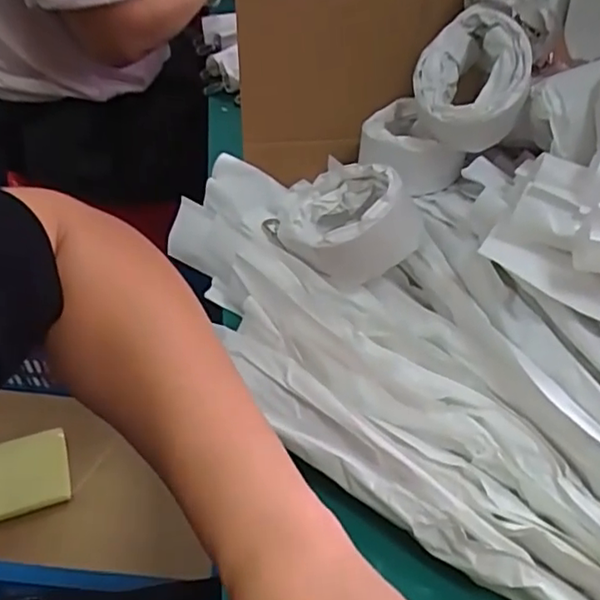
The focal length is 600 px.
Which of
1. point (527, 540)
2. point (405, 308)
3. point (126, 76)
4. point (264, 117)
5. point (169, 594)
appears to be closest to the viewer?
point (527, 540)

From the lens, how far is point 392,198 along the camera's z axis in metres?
0.428

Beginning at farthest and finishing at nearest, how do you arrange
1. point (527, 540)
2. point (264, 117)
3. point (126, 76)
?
1. point (126, 76)
2. point (264, 117)
3. point (527, 540)

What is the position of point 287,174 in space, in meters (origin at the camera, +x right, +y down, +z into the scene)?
(-0.012, -0.129, 0.621)

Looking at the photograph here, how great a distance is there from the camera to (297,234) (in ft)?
1.559

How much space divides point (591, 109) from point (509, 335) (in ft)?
0.573

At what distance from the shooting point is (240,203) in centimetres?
57.3

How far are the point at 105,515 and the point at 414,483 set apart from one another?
0.865 meters

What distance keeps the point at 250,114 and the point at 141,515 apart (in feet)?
2.537

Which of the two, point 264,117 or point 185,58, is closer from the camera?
point 264,117

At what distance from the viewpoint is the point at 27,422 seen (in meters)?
1.298

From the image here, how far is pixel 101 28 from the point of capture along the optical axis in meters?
0.763

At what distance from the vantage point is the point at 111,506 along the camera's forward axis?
109.5cm

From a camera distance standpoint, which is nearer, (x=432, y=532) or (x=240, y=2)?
(x=432, y=532)

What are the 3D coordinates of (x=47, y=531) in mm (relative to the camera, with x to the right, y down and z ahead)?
(-445, 409, 1092)

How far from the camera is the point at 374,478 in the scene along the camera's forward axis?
38.6 centimetres

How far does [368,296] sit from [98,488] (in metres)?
0.861

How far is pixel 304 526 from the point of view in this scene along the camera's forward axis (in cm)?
24.9

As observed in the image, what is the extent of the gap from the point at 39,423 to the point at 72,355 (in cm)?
111.3

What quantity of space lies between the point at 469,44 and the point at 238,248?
0.247 m

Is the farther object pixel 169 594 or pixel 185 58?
pixel 185 58

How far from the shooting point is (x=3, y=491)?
1115 mm

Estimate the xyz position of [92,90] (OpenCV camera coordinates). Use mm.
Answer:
(-301, -305, 891)
